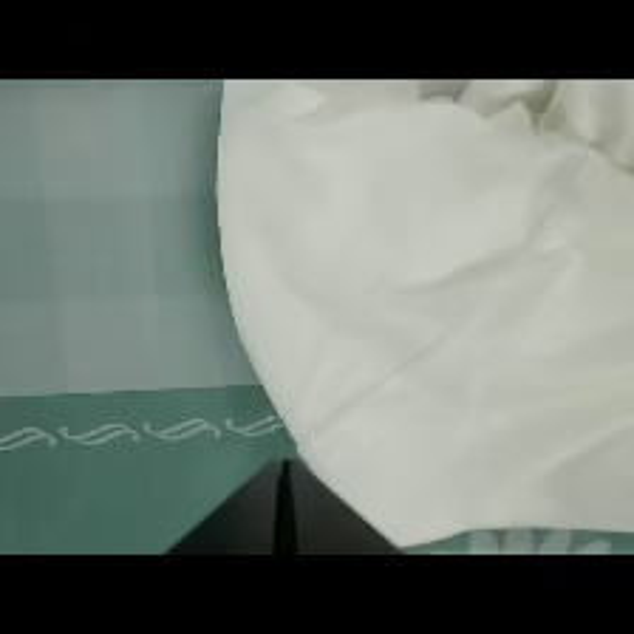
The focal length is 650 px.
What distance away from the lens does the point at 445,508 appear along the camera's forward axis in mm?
308

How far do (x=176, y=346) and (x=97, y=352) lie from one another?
0.035m

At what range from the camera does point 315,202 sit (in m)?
0.276

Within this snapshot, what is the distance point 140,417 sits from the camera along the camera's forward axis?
29.3 cm

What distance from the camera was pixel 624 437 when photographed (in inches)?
12.22

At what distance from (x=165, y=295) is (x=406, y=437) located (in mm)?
126

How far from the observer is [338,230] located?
27.6 centimetres

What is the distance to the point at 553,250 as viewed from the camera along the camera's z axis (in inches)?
11.36

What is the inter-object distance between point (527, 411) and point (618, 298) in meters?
0.065

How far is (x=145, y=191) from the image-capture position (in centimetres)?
27.1

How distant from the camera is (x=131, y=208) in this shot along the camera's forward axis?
10.73 inches

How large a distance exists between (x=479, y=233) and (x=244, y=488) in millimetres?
169

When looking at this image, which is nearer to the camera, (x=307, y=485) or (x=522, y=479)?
(x=307, y=485)

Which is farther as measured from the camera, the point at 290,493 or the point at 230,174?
the point at 230,174

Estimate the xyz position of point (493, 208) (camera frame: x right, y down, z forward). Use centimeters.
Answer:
(9.4, -6.2, 27.9)

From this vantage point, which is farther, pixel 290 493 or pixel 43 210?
pixel 43 210

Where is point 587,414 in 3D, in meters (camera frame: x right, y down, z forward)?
(0.148, 0.030, 0.309)

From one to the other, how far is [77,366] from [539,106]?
0.228 meters

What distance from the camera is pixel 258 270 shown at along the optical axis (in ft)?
0.911

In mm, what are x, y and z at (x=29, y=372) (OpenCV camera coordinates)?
(-108, 9, 284)

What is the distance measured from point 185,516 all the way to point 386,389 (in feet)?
0.367
